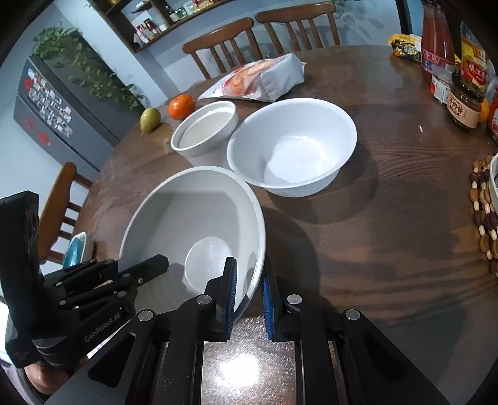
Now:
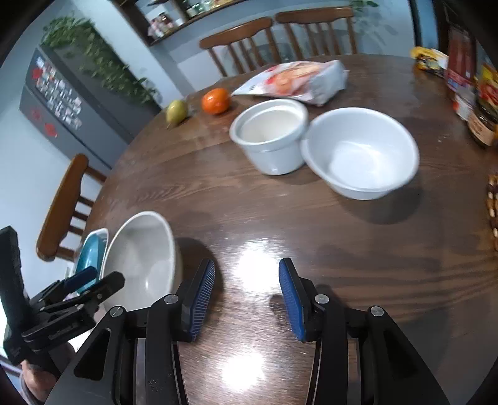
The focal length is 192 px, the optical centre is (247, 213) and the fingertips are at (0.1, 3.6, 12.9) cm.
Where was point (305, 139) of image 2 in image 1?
[230, 140]
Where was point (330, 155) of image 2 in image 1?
[269, 152]
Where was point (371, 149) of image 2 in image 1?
[315, 141]
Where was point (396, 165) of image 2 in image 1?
[337, 154]
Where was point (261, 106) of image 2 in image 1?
[204, 110]
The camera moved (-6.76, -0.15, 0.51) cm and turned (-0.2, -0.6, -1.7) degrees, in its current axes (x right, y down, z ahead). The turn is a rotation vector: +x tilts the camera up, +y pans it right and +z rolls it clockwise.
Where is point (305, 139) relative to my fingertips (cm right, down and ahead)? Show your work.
Match in image 1: (230, 140)
Lens distortion: small
With the camera's turn undone = (230, 140) rotated by (0.2, 0.6, 1.7) degrees = (234, 139)
Shift in x = 234 - 305 = -71 px
Pixels from centre = 234 - 247 = -13 px
Depth = (focal length * move right - pixels from centre * move ahead) / shift = (192 * (-6.76) - (-13) * 0.51) / (-71) = (-1297.92 - (-6.63)) / (-71) = -1291.29 / (-71) = 18.2 cm
Right of the camera ~ 6.0 cm
Down from the camera ~ -7.6 cm
Offset = (right, down, depth) - fingertips = (6.0, -7.6, 18.2) - (0.1, 3.6, 12.9) = (5.9, -11.2, 5.3) cm
Between the fingers? no
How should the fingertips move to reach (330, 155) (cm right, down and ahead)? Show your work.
Match in image 1: (269, 152)
Lens distortion: too large to triangulate
Depth ~ 20.0 cm
Right of the camera ~ 9.6 cm
Down from the camera ~ -6.7 cm
Offset = (right, down, depth) - fingertips = (9.6, -6.7, 20.0) - (0.1, 3.6, 12.9) = (9.5, -10.3, 7.1) cm
Between the fingers? no
